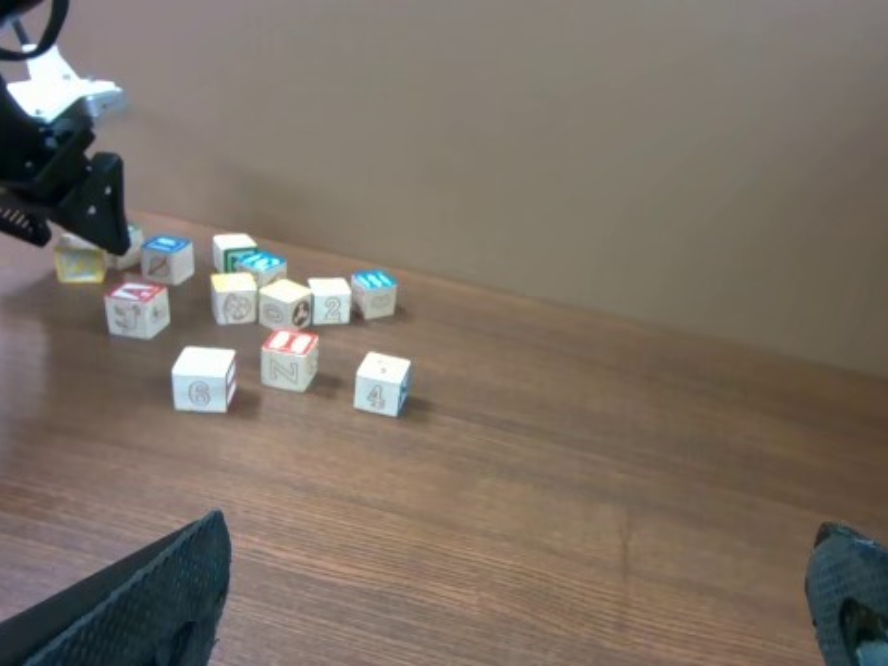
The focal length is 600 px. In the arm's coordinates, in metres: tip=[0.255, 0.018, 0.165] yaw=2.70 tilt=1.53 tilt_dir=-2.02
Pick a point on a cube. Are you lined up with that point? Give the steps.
Cube: at (202, 370)
Spot straight below the gripper: below the image
Error right in the image ≈ -0.166 m
Error up in the image ≈ 0.242 m
Image right, in the arm's axes = (cos(yaw), sin(yaw)) = (cos(2.70), sin(2.70)) = (-0.904, 0.427)
Image up, in the arm's axes = (-sin(yaw), cos(yaw)) = (-0.427, -0.904)
Move = error right · image right + error up · image up = -0.166 · (-0.904, 0.427) + 0.242 · (-0.427, -0.904) = (0.047, -0.290) m
Goal = tip + move = (0.255, 0.018) + (0.047, -0.290) = (0.302, -0.272) m
Distance to move = √(0.047² + (-0.290)²) = 0.294 m
Lined up (within 0.02 m)? 0.294 ≥ 0.02, so no
